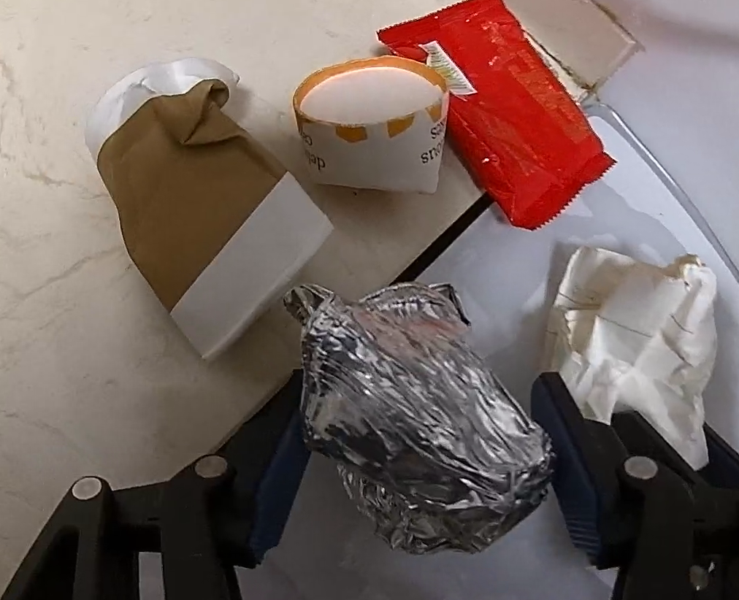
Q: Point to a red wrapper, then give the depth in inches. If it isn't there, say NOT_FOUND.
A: (507,122), 6 inches
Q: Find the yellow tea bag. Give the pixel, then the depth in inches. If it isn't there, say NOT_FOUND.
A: NOT_FOUND
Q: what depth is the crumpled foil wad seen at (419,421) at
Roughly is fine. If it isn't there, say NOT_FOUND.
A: 4 inches.
